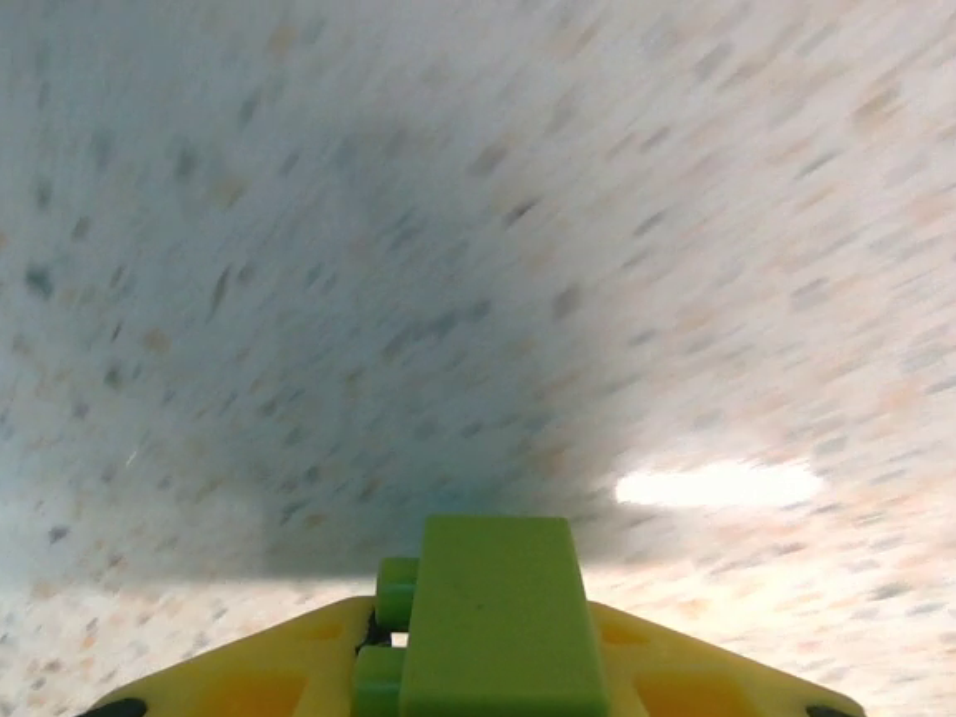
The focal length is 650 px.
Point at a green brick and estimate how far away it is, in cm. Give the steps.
Location: (503, 706)
Edges: (407, 656), (599, 656)
Apparent size = 599 - 407 = 192 px
Real size ~ 1.9 cm
Distance = focal length * real size / apparent size = 650 * 1.9 / 192 = 6.4 cm
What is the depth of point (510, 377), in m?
0.10
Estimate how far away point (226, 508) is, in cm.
10.1
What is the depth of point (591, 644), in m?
0.07
